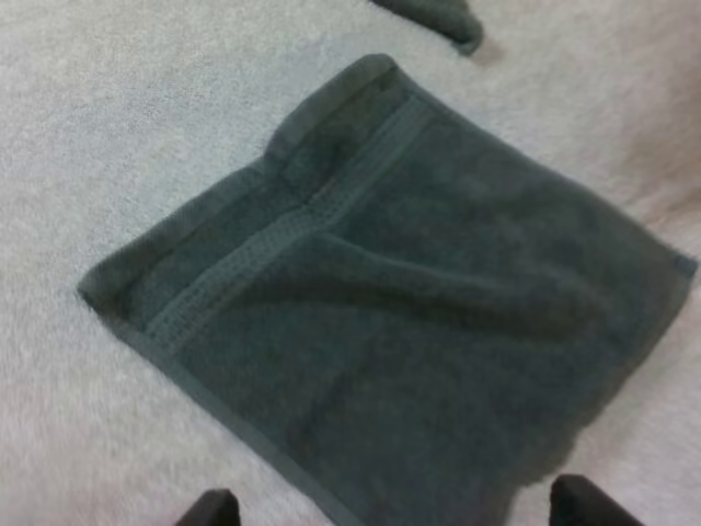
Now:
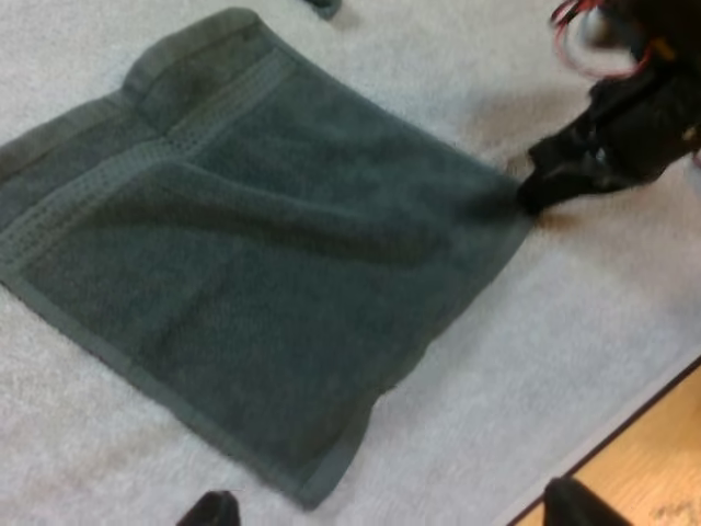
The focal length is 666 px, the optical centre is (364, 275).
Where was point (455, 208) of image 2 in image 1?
[608, 273]
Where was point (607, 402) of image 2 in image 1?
out of view
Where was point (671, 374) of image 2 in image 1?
out of view
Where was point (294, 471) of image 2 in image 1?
out of view
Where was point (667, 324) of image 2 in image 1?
out of view
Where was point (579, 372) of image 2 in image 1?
out of view
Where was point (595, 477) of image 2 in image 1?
out of view
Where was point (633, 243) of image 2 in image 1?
out of view
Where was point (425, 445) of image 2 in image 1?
out of view
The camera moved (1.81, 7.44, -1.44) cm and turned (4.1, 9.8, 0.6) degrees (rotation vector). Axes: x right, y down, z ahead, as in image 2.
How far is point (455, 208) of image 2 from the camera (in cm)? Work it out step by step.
In image 1: (608, 273)
Lens distortion: small
Corrected for the turn = (608, 273) rotated by (-4.1, -9.8, -0.6) degrees = (486, 318)
Disparity in y = 318 - 208 = 110 px
Pixels from centre = 318 - 275 = 43 px
Depth = (focal length × move down - pixels from centre × move ahead) / disparity = (666 × 7.44 - 43 × (-1.44)) / 110 = (4955.04 - (-61.92)) / 110 = 5016.96 / 110 = 45.6 cm
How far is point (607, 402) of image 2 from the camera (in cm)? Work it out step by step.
In image 1: out of view, so can't triangulate
Depth by eye ≈ 44.1 cm
